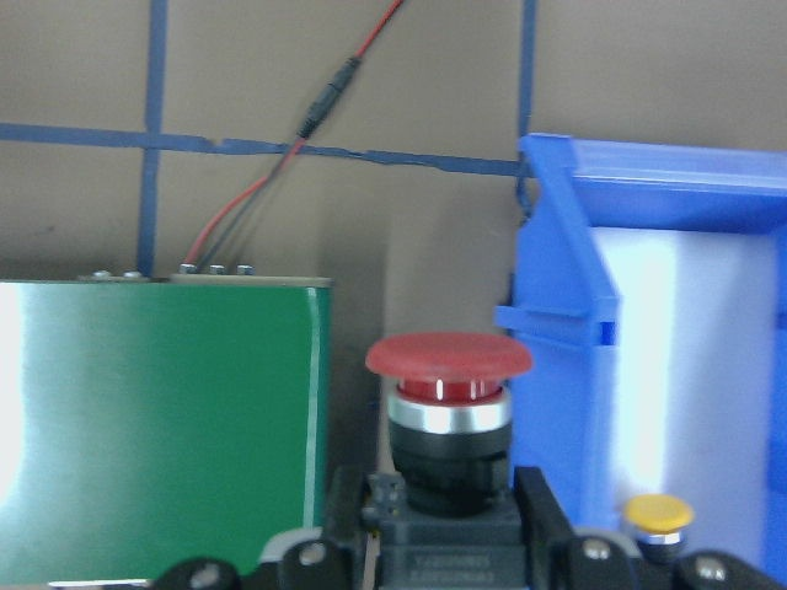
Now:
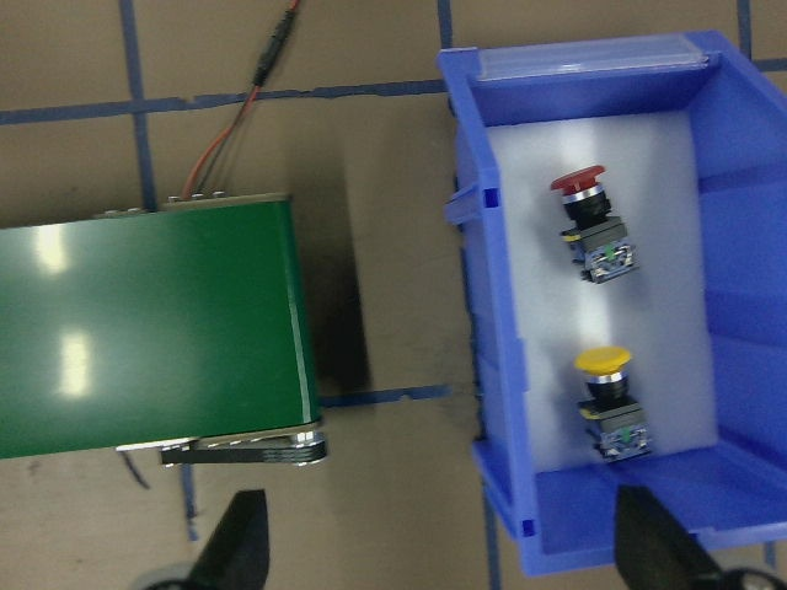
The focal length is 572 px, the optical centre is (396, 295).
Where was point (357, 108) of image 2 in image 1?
[411, 181]
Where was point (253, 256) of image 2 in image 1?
[280, 352]
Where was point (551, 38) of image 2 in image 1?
[632, 135]
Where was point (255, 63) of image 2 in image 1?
[304, 111]
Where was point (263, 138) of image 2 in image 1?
[297, 199]
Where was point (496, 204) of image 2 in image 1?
[612, 342]
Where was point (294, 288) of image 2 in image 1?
[324, 396]
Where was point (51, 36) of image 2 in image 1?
[53, 40]
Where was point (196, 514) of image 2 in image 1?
out of view
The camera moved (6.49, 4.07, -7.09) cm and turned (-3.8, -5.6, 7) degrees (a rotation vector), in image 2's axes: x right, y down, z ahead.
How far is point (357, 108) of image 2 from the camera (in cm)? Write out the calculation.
In image 1: (411, 181)
Lens distortion: small
Without the rotation = (411, 181) rotated by (3.8, 5.6, -7) degrees = (451, 136)
Shift in x = 451 - 357 = 94 px
Pixels from centre = 451 - 396 = 55 px
Depth = (focal length * move right - pixels from centre * move ahead) / shift = (572 * 6.49 - 55 * (-7.09)) / 94 = (3712.28 - (-389.95)) / 94 = 4102.23 / 94 = 43.6 cm
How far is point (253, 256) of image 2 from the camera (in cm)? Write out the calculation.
In image 1: (280, 352)
Lens distortion: small
Without the rotation = (280, 352) rotated by (3.8, 5.6, -7) degrees = (343, 323)
Shift in x = 343 - 253 = 90 px
Pixels from centre = 343 - 396 = -53 px
Depth = (focal length * move right - pixels from centre * move ahead) / shift = (572 * 6.49 - (-53) * (-7.09)) / 90 = (3712.28 - 375.77) / 90 = 3336.51 / 90 = 37.1 cm
